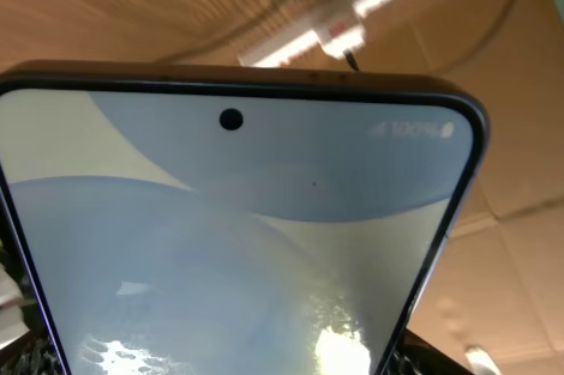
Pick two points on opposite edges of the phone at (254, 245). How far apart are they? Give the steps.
Actual size: about 7.5 cm
Endpoints: (16, 238), (440, 251)
Size in the image = sqrt((440 - 16)^2 + (251 - 238)^2) = 424 px
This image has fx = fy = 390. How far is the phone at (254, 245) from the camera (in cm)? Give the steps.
Depth = focal length * actual size / size in the image = 390 * 7.5 / 424 = 6.9 cm
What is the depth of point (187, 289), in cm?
7.5
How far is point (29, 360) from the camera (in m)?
0.074
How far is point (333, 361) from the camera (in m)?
0.087
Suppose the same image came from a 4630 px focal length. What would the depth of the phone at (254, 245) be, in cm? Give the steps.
Depth = focal length * actual size / size in the image = 4630 * 7.5 / 424 = 81.9 cm
